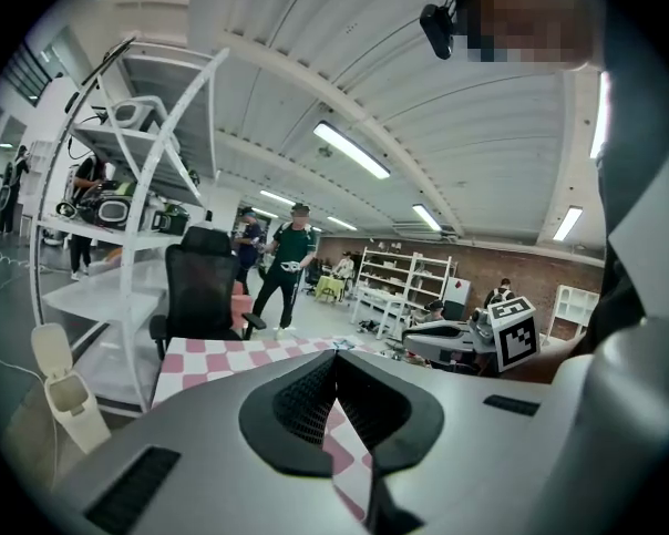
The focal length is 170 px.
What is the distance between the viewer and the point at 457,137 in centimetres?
138.5

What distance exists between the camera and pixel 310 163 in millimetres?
3009

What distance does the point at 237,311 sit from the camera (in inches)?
58.15

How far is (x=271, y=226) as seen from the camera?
5570 millimetres

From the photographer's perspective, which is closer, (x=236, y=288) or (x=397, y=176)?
(x=236, y=288)

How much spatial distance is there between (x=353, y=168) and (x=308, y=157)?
34.92 inches

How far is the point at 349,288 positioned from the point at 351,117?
448.4cm

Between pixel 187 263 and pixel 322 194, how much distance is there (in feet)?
13.21

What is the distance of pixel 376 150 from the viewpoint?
2.15 metres

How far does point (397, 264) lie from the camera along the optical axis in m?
5.05

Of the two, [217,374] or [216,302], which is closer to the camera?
[217,374]

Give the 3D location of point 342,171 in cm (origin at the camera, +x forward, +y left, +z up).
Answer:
(303.3, -16.3, 190.8)

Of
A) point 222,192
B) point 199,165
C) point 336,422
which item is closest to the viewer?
point 336,422

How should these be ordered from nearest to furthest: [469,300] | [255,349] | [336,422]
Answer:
[336,422], [255,349], [469,300]

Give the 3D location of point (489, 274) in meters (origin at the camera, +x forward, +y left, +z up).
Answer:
(3.320, -3.880, -0.169)

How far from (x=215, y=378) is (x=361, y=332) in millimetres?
2983

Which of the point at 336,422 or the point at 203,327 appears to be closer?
the point at 336,422

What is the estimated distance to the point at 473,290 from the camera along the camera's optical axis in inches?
139.27

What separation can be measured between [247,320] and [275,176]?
407.2 cm

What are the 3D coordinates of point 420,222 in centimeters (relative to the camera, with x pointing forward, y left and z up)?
(428.6, -239.5, 127.1)

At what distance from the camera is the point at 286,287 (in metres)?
2.00

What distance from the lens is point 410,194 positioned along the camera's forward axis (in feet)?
10.22

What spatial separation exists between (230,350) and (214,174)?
88.39 inches
